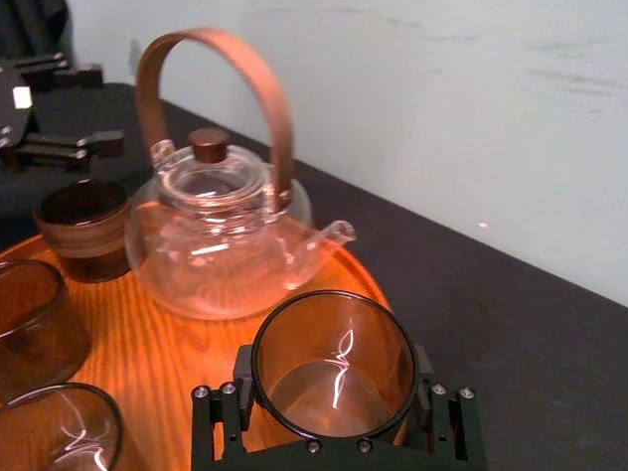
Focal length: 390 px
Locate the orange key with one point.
I'd need a view that shows the orange key, and this one doesn't.
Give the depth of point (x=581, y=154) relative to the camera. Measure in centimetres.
31.6 cm
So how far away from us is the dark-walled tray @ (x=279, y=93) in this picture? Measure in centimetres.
I can't spot any dark-walled tray.
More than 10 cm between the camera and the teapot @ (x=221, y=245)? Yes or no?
yes
